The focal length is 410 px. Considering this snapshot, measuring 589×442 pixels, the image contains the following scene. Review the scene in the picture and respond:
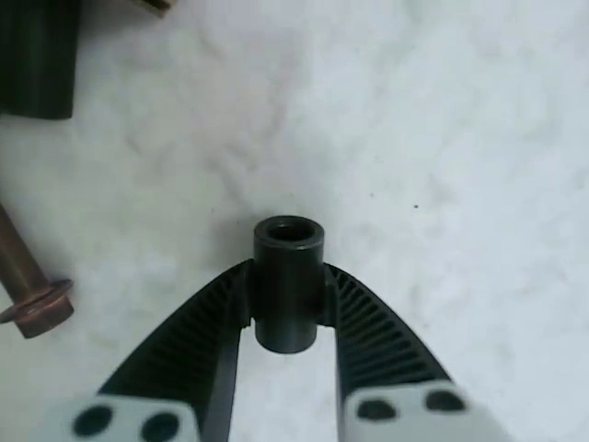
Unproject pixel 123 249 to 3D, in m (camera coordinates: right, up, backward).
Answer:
(-0.053, -0.008, -0.123)

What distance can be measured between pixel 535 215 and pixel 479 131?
0.03 m

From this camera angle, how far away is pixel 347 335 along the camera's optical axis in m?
0.10

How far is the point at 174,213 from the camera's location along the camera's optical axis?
0.12 meters

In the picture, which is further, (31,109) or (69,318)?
(69,318)

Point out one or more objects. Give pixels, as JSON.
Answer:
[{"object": "short black cylindrical sleeve", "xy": [287, 242]}]

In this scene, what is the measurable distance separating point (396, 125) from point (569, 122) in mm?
48

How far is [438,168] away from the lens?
0.12m

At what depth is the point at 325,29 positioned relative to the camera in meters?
0.11

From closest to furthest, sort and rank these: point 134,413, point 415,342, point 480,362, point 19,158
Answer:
point 134,413
point 415,342
point 19,158
point 480,362

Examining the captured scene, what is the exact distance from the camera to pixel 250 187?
11.8 centimetres

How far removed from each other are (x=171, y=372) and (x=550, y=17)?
125 mm

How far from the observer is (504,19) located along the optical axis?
107 mm

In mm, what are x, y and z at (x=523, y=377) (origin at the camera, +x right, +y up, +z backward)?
(75, -53, -141)

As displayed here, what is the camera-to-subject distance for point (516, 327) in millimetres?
135

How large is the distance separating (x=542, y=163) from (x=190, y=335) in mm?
105

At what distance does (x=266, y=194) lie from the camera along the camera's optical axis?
0.12 meters

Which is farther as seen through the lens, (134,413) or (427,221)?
(427,221)
